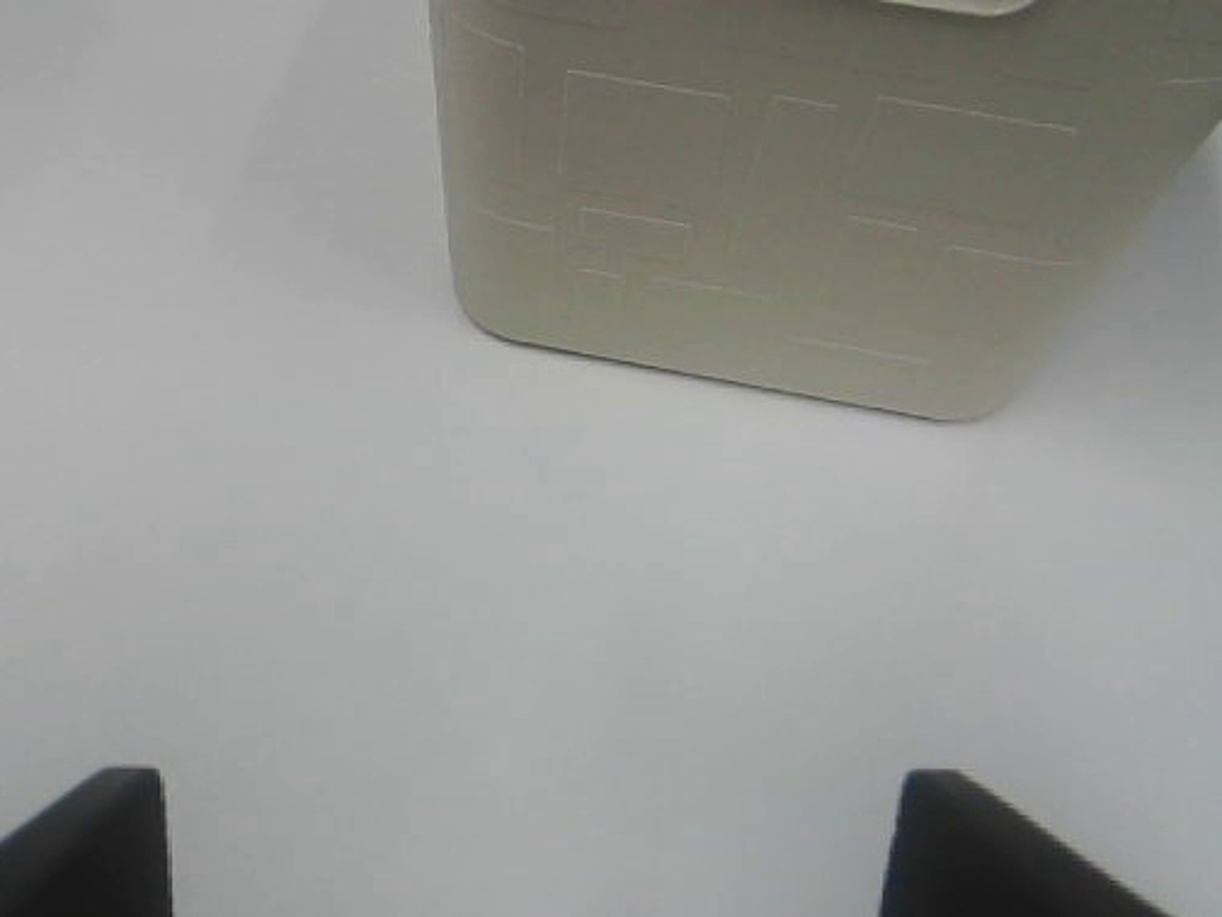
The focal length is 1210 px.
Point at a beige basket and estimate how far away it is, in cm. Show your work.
Location: (820, 219)
Opposite edges: (447, 211), (1148, 211)
Apparent size = 1148 − 447 = 701 px
True size ≈ 22.7 cm
Distance from the camera = focal length × true size ÷ apparent size = 1210 × 22.7 ÷ 701 = 39.2 cm
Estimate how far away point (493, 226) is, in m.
0.427
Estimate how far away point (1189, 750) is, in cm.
40.3
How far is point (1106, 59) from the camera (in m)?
0.329
